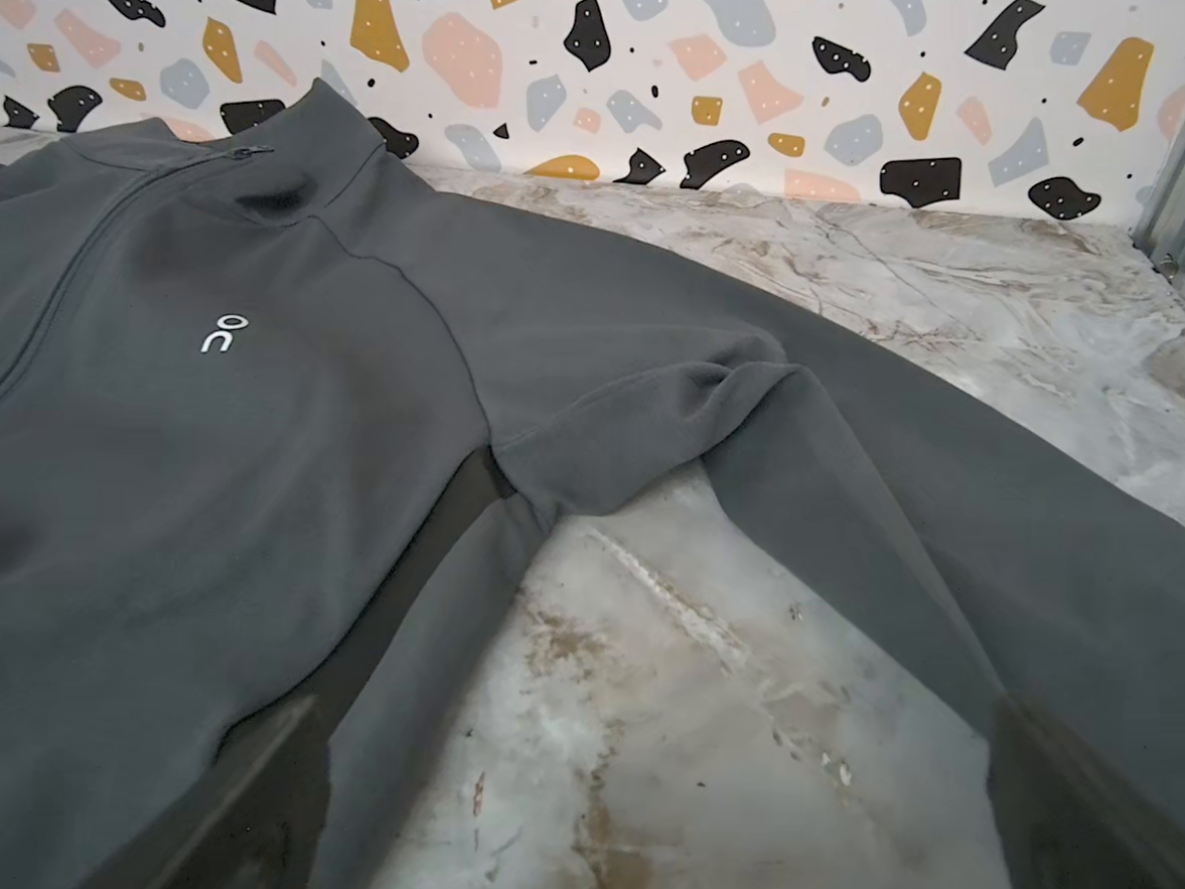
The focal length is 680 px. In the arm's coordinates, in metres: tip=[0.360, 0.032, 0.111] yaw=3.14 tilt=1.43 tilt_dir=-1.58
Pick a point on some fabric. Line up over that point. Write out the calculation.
Fabric: pixel (62, 516)
Where the gripper would land: below the picture
Error right in the picture ≈ -0.192 m
Error up in the picture ≈ 0.107 m
Picture right, in the arm's axes = (cos(yaw), sin(yaw)) = (cos(3.14), sin(3.14)) = (-1.000, 0.002)
Picture up, in the arm's axes = (-sin(yaw), cos(yaw)) = (-0.002, -1.000)
Move = error right × picture right + error up × picture up = -0.192 × (-1.000, 0.002) + 0.107 × (-0.002, -1.000) = (0.192, -0.107) m
Goal = tip + move = (0.360, 0.032) + (0.192, -0.107) = (0.552, -0.075) m
Distance to move = √(0.192² + (-0.107)²) = 0.220 m
Lined up already (within 0.02 m)? 0.220 ≥ 0.02, so no
